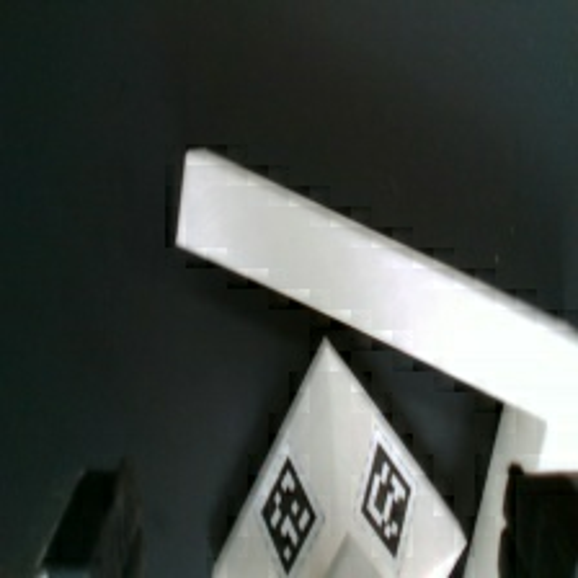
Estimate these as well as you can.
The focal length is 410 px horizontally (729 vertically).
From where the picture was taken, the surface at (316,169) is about 180 mm away.
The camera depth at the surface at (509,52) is 175 mm.
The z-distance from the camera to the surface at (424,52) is 175 mm.
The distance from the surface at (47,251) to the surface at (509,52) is 208 mm.
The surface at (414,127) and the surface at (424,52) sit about 18 mm from each other.
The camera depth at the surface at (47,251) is 183 mm.
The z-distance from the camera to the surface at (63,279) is 185 mm.
